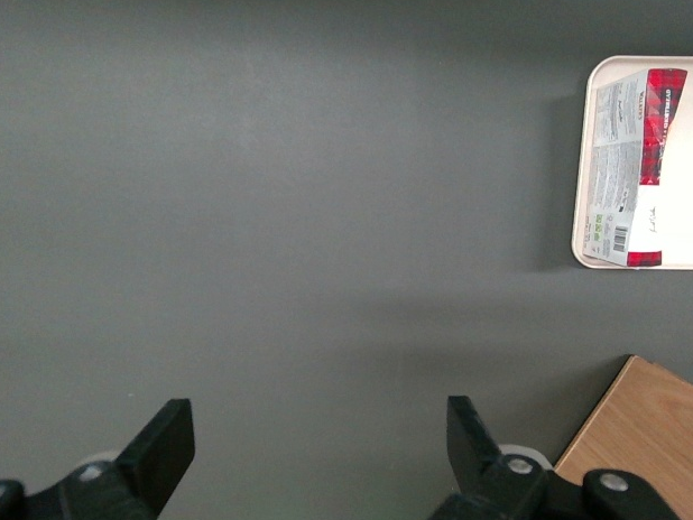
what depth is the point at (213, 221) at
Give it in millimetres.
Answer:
577
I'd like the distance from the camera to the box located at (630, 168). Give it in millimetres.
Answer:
482
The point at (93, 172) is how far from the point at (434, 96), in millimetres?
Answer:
451
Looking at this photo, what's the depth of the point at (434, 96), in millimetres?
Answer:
548
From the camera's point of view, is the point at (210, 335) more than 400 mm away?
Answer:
yes
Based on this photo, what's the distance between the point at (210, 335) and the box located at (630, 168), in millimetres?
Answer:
562
